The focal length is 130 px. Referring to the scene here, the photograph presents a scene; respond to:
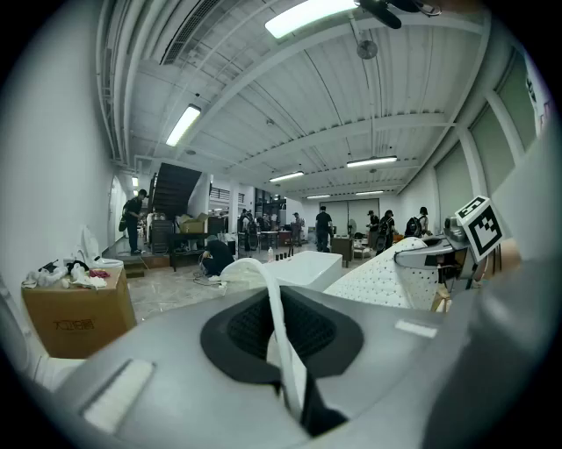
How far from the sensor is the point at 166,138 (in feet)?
6.62

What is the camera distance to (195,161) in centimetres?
320.1

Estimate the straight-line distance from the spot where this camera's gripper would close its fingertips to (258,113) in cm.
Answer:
257.0

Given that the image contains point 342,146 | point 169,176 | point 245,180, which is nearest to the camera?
point 342,146

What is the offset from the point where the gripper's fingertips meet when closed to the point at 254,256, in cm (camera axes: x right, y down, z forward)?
(-77.4, 112.3, 426.8)

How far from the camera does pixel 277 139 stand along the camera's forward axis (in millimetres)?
2606

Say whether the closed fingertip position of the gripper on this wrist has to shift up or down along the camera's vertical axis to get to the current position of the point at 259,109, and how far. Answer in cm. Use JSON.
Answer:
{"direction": "up", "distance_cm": 187.1}

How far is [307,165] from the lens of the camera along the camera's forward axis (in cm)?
379.4

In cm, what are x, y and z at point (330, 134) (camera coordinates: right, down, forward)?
(103.1, -168.0, 216.9)

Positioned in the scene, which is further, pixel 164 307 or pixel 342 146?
pixel 342 146

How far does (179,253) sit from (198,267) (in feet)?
1.88

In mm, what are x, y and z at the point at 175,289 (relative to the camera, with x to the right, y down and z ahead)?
(-1672, 1123, 1726)

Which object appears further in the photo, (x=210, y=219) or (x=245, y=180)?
(x=245, y=180)

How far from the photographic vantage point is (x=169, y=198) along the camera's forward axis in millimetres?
3745

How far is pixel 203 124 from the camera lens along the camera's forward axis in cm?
171.4

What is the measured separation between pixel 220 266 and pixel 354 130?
3.52m

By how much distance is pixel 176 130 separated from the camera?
59.95 inches

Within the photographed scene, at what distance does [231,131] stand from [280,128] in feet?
3.22

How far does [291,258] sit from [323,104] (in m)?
2.47

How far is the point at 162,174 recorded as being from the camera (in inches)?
118.04

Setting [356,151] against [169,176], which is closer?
[356,151]

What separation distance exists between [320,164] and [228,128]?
2.70 metres

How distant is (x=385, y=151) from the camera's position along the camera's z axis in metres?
2.50

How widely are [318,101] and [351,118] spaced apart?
727 millimetres

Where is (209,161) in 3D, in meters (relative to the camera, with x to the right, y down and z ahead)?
(-1.971, -1.770, 3.450)

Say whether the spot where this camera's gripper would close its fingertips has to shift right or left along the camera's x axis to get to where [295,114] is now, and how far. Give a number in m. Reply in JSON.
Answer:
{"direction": "right", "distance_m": 0.306}

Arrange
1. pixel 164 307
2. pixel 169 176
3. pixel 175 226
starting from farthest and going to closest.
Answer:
pixel 175 226 → pixel 169 176 → pixel 164 307
